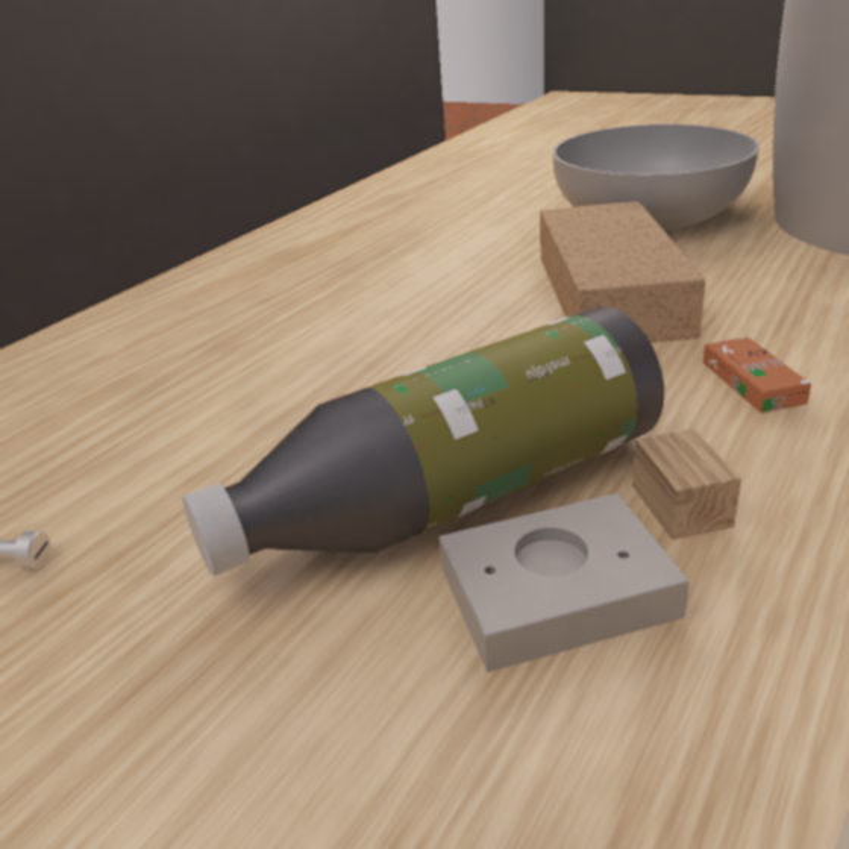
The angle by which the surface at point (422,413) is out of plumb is 60 deg.
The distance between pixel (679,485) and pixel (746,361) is 5 inches.
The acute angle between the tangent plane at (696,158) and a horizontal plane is 66 deg.
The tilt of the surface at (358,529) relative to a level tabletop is 82 deg.
